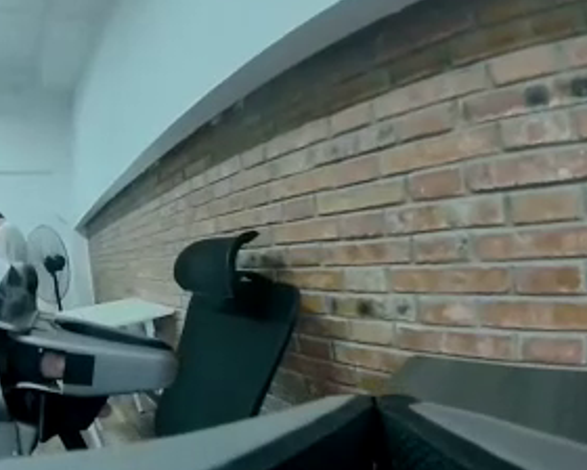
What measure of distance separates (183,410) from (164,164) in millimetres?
1072

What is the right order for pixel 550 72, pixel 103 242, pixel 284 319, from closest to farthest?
1. pixel 550 72
2. pixel 284 319
3. pixel 103 242

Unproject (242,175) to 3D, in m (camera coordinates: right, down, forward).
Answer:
(-0.159, -0.181, 0.981)

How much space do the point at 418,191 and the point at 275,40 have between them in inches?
17.12

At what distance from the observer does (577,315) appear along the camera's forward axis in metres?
0.345

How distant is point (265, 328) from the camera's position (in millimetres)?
695

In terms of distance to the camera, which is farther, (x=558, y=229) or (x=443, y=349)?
(x=443, y=349)

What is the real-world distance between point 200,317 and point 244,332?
24.6cm

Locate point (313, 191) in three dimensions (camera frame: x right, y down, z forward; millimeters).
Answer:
(45, -103, 754)

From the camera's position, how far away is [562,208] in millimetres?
358

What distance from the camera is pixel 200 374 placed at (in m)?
0.806

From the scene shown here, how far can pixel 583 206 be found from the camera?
0.334 meters

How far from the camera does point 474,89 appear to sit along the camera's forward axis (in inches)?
17.67

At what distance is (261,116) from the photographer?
0.897 m

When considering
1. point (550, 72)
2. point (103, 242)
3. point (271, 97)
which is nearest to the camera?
point (550, 72)

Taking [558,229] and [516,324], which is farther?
[516,324]

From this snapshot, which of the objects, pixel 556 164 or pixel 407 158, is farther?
pixel 407 158

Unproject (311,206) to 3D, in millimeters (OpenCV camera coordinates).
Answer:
(41, -68, 764)

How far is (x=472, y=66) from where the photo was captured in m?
0.446

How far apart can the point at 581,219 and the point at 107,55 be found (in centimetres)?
271.2

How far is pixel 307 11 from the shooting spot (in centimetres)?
54.8

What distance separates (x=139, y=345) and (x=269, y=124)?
0.760 m

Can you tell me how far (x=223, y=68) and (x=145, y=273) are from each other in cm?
136.8
